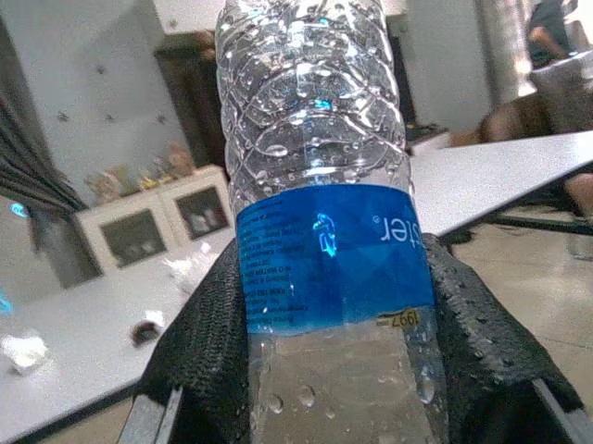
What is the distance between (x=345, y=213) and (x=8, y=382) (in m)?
0.693

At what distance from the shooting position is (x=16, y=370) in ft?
1.895

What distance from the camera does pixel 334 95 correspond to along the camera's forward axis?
0.267 feet

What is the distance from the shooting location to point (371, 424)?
0.066m

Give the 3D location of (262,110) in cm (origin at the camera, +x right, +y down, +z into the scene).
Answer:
(-0.8, -2.5, 8.3)

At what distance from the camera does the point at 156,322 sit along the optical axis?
588 millimetres

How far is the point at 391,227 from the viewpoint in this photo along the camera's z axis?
7.1cm

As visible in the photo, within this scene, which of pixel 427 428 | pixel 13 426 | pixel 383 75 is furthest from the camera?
pixel 13 426

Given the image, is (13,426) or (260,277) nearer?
(260,277)

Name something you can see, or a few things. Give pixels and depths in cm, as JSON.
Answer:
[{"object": "blue label", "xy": [320, 185], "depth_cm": 7.0}]

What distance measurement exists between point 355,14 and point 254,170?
0.046 m

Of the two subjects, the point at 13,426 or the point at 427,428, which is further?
the point at 13,426

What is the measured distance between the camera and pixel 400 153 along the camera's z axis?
0.086m

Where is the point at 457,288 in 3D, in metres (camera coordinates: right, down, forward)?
(0.030, 0.013, 0.072)

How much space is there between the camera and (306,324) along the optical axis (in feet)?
0.214

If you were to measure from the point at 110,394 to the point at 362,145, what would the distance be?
0.488m

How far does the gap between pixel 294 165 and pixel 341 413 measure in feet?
0.155

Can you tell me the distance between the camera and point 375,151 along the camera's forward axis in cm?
8.1
